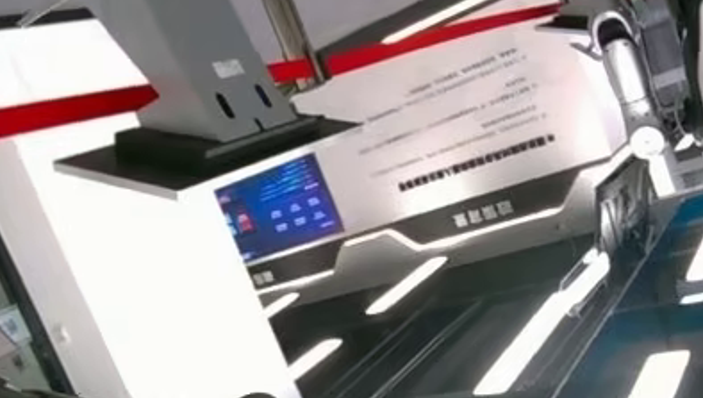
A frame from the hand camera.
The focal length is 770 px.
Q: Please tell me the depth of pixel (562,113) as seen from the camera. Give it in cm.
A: around 634.4 cm
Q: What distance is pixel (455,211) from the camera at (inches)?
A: around 268.3 in
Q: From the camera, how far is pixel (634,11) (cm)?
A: around 188.0 cm
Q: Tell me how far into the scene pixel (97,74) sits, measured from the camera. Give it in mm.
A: around 3621 mm
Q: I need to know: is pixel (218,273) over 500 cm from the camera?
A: nope
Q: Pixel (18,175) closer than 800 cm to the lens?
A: yep
